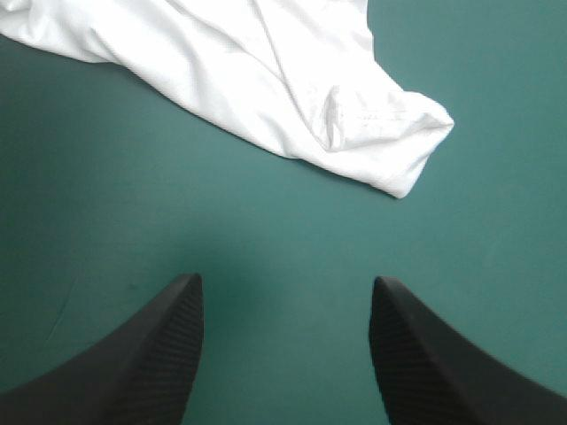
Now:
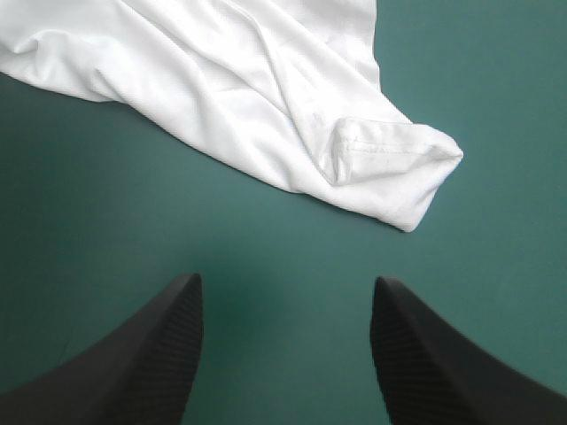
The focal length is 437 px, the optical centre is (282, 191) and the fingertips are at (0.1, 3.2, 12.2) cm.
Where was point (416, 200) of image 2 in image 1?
[408, 167]
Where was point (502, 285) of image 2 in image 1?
[490, 251]
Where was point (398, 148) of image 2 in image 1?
[390, 115]
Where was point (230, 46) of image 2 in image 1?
[225, 10]
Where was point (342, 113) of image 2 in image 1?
[336, 80]
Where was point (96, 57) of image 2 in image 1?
[90, 17]
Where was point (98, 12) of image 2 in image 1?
out of view
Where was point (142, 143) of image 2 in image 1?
[136, 105]
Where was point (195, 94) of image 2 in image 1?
[190, 57]
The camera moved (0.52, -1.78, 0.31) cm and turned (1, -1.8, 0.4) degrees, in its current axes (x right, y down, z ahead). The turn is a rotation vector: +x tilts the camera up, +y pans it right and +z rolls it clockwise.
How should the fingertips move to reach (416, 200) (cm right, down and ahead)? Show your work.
In image 1: (408, 167)
Lens distortion: small
Without the rotation = (408, 167) rotated by (-1, 1.8, -0.4) degrees = (423, 174)
Shift in y = 174 - 200 = -26 px
Pixels from centre = 174 - 191 = -17 px
Depth = (focal length × move down - pixels from centre × move ahead) / shift = (437 × (-1.78) - (-17) × 0.31) / (-26) = (-777.86 - (-5.27)) / (-26) = -772.59 / (-26) = 29.7 cm
Right of the camera = (x - centre x) × depth / focal length = (416 - 282) × 29.7 / 437 = 9.1 cm
Down from the camera = (y - centre y) × depth / focal length = (200 - 191) × 29.7 / 437 = 0.6 cm
From the fingertips = (right, down, depth) - fingertips = (9.1, 0.6, 29.7) - (0.1, 3.2, 12.2) = (9.0, -2.6, 17.5) cm
Between the fingers? no
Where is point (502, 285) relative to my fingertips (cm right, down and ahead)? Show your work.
In image 1: (490, 251)
Lens distortion: small
Without the rotation = (490, 251) rotated by (-1, 1.8, -0.4) degrees = (508, 258)
Shift in y = 258 - 285 = -27 px
Pixels from centre = 258 - 191 = 67 px
Depth = (focal length × move down - pixels from centre × move ahead) / shift = (437 × (-1.78) - 67 × 0.31) / (-27) = (-777.86 - 20.77) / (-27) = -798.63 / (-27) = 29.6 cm
Right of the camera = (x - centre x) × depth / focal length = (502 - 282) × 29.6 / 437 = 14.9 cm
Down from the camera = (y - centre y) × depth / focal length = (285 - 191) × 29.6 / 437 = 6.4 cm
From the fingertips = (right, down, depth) - fingertips = (14.9, 6.4, 29.6) - (0.1, 3.2, 12.2) = (14.8, 3.2, 17.4) cm
Between the fingers? no
